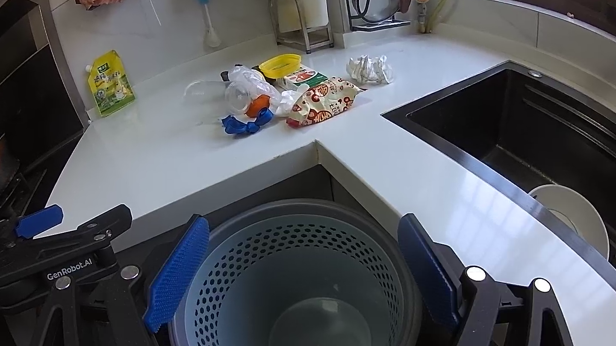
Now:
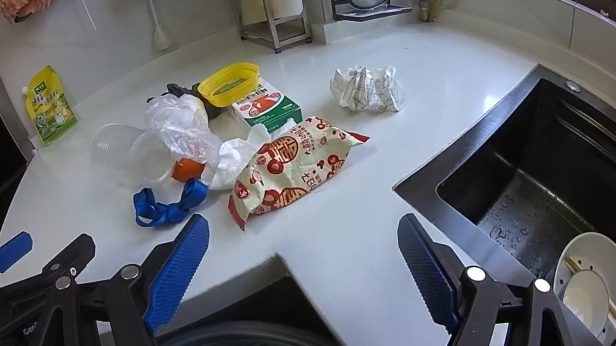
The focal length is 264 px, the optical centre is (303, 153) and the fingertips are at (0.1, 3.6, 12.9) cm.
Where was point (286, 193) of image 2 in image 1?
[320, 114]
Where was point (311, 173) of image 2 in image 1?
[335, 104]
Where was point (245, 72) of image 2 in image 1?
[290, 60]
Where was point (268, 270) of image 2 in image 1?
[310, 152]
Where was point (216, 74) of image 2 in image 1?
[270, 60]
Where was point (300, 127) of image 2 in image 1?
[329, 80]
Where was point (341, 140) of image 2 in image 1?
[351, 88]
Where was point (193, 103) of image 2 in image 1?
[260, 73]
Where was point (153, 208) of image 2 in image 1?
[237, 123]
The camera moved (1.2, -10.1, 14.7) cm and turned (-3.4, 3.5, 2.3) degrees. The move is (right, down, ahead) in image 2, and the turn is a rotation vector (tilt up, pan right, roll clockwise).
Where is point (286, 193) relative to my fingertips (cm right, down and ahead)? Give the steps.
Same point in image 1: (320, 114)
Lens distortion: small
Corrected for the turn = (320, 114) rotated by (3.4, -3.5, -2.3) degrees = (302, 98)
Disparity in y = 98 − 193 = -95 px
Pixels from centre = 98 − 153 = -55 px
Depth = (focal length × move down − pixels from centre × move ahead) ÷ disparity = (264 × (-10.1) − (-55) × 14.7) ÷ (-95) = (-2666.4 − (-808.5)) ÷ (-95) = -1857.9 ÷ (-95) = 19.6 cm
Right of the camera = (x − centre x) × depth ÷ focal length = (286 − 303) × 19.6 ÷ 264 = -1.3 cm
Down from the camera = (y − centre y) × depth ÷ focal length = (193 − 153) × 19.6 ÷ 264 = 3.0 cm
Offset = (right, down, depth) − fingertips = (-1.3, 3.0, 19.6) − (0.1, 3.6, 12.9) = (-1.4, -0.6, 6.7) cm
Is that point where the fingertips would close? no
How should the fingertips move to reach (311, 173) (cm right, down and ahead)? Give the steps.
Same point in image 1: (335, 104)
Lens distortion: small
Corrected for the turn = (335, 104) rotated by (3.4, -3.5, -2.3) degrees = (317, 87)
Disparity in y = 87 − 173 = -86 px
Pixels from centre = 87 − 153 = -66 px
Depth = (focal length × move down − pixels from centre × move ahead) ÷ disparity = (264 × (-10.1) − (-66) × 14.7) ÷ (-86) = (-2666.4 − (-970.2)) ÷ (-86) = -1696.2 ÷ (-86) = 19.7 cm
Right of the camera = (x − centre x) × depth ÷ focal length = (311 − 303) × 19.7 ÷ 264 = 0.6 cm
Down from the camera = (y − centre y) × depth ÷ focal length = (173 − 153) × 19.7 ÷ 264 = 1.5 cm
Offset = (right, down, depth) − fingertips = (0.6, 1.5, 19.7) − (0.1, 3.6, 12.9) = (0.5, -2.1, 6.8) cm
Is that point where the fingertips would close? no
